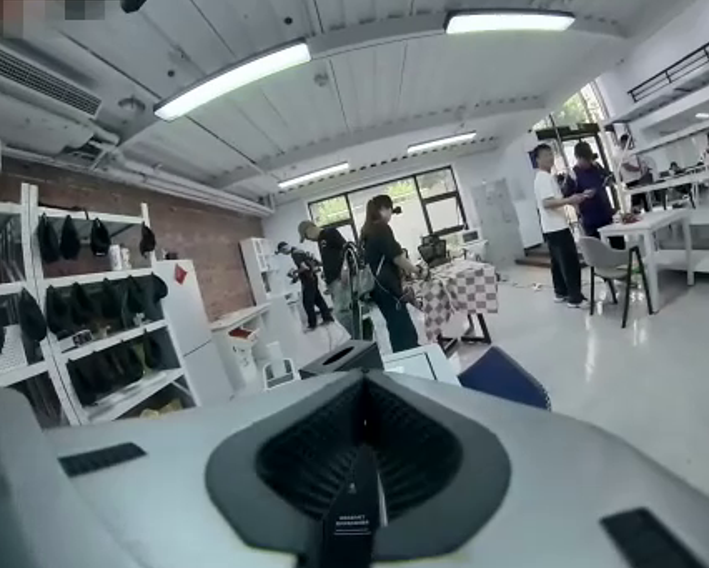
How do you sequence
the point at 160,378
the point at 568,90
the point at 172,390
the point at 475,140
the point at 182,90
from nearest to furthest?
the point at 182,90 < the point at 160,378 < the point at 172,390 < the point at 568,90 < the point at 475,140

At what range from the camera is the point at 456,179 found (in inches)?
178.42

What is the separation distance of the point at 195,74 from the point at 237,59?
377 millimetres

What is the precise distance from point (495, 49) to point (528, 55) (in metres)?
0.564

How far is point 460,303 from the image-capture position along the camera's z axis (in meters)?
2.058

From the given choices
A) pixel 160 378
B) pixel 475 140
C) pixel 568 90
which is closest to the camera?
pixel 160 378

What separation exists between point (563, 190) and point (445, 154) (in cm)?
290.5

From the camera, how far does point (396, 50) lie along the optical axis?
1.747 metres

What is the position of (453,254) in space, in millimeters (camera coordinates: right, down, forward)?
(1984, -577, 4778)

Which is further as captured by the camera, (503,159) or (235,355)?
(503,159)

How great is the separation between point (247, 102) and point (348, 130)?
5.361ft

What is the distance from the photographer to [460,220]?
15.212 ft

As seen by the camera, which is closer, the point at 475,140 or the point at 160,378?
the point at 160,378

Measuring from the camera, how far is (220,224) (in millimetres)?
3985

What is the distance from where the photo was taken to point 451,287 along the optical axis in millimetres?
2045

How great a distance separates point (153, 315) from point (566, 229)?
386.5 centimetres

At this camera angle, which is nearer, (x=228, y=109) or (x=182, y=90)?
(x=182, y=90)

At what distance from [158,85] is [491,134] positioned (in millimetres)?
5260

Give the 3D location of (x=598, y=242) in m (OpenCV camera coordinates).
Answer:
(1.923, -0.273, 1.468)

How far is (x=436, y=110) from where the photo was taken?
3090 mm

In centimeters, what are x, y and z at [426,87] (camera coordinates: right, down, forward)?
(87.5, -239.4, 245.1)

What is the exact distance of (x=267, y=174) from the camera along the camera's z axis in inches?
143.59

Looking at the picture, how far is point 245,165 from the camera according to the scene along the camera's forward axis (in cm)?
355.8
